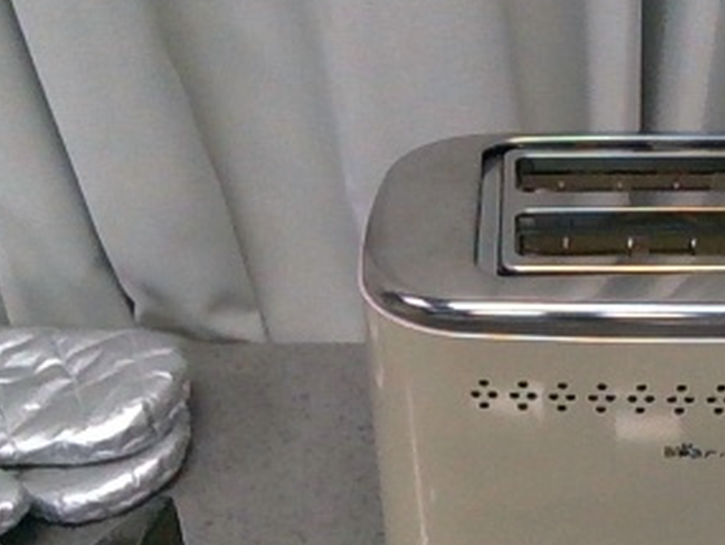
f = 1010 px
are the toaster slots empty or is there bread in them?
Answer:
The toaster slots look empty, with no bread showing.
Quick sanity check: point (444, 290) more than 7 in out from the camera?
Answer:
yes
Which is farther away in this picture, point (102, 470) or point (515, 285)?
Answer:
point (102, 470)
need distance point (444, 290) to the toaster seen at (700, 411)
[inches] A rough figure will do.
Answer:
4
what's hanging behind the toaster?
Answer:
a light grey curtain
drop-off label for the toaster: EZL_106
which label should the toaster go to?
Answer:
EZL_106
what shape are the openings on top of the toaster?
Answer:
long narrow rectangles
